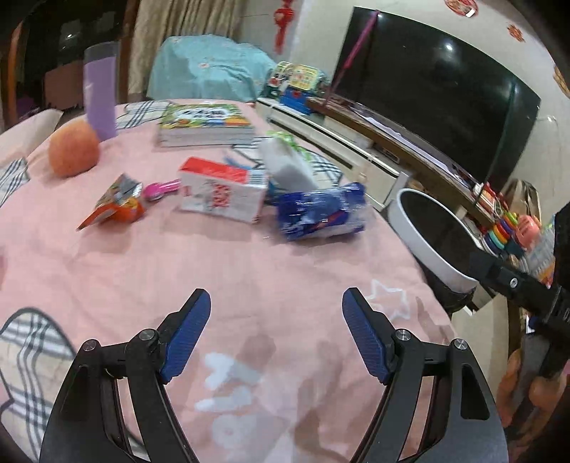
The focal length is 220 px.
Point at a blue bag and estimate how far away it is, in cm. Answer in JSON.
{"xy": [321, 210], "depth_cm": 20.3}
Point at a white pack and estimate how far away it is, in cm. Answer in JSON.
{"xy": [289, 164], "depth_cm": 20.9}
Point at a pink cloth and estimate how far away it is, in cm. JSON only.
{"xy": [150, 271], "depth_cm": 16.0}
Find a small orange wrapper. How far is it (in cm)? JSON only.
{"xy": [114, 207], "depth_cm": 16.6}
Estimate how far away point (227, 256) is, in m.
0.19
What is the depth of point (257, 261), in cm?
19.3
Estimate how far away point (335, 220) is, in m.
0.21
